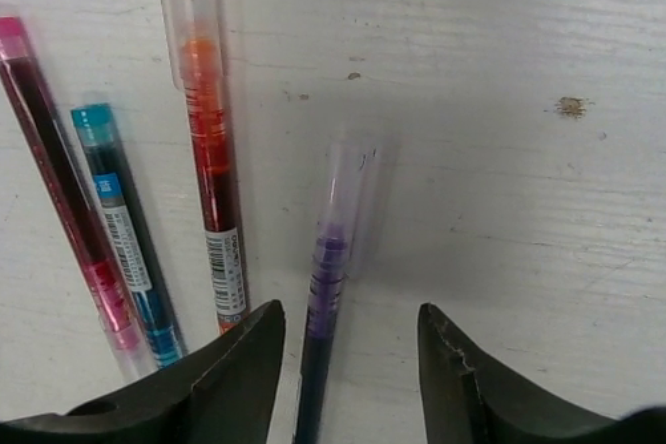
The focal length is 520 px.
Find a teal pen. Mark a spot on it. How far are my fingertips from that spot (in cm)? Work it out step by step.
Where the fingertips would meet: pixel (348, 317), depth: about 14.9 cm
Teal pen: pixel (95, 124), depth: about 15.2 cm
Forward = object depth - fingertip depth = 15.2 - 14.9 = 0.3 cm
Right of the fingertips: about -7.5 cm
Down from the fingertips: about -5.6 cm
Straight-line distance = sqrt(forward^2 + right^2 + down^2) = sqrt(0.3^2 + (-7.5)^2 + (-5.6)^2) = 9.4 cm
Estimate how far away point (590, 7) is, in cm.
11.8
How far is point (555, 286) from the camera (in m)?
0.15
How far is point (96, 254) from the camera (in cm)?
17.4
